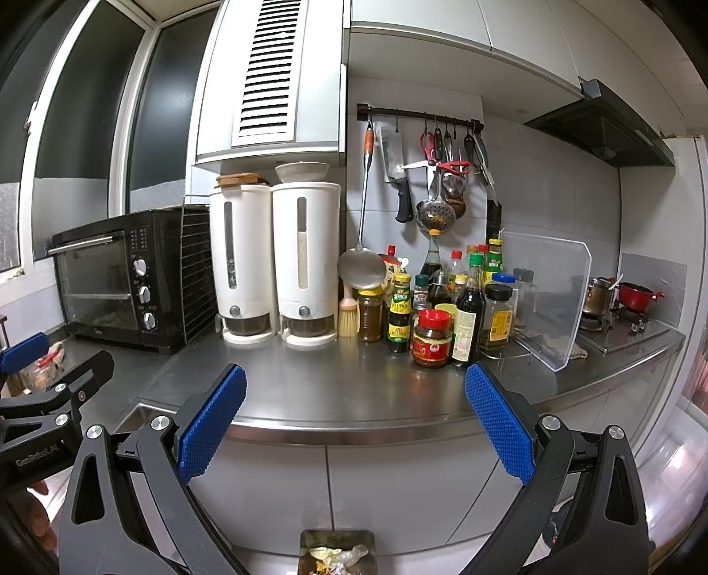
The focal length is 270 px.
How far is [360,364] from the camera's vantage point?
582 mm

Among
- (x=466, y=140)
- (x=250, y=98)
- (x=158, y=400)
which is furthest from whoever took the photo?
(x=466, y=140)

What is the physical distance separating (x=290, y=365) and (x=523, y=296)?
2.165 feet

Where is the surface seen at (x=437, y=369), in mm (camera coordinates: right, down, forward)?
(185, 170, 557)

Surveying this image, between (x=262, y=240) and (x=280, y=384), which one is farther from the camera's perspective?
(x=262, y=240)

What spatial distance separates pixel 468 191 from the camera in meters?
0.758

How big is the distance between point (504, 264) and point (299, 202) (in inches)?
23.73

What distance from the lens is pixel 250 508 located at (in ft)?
1.592

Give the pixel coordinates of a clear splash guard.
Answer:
(548, 296)

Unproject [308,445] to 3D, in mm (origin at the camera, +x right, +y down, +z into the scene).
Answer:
(-77, 272, 419)

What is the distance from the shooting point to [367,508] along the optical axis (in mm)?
485

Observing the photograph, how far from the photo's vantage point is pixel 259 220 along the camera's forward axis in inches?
23.77

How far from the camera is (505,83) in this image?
54.8 centimetres

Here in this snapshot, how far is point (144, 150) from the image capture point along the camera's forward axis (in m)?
0.794

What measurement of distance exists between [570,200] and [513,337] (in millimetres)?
786

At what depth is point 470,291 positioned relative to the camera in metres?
0.531

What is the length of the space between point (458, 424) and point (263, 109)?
859 mm
